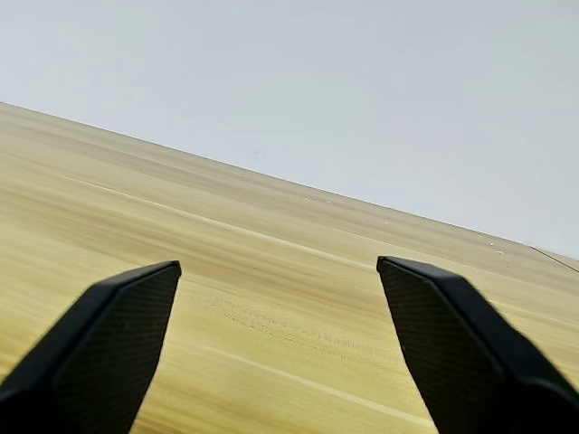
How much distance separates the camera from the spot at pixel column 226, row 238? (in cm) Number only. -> 30.1
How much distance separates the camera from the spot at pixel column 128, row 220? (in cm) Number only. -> 29.1
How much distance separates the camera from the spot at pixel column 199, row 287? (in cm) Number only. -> 22.1
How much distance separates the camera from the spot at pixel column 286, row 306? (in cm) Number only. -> 22.0
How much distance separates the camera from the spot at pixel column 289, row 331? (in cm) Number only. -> 19.7
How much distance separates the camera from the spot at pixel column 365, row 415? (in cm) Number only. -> 15.3
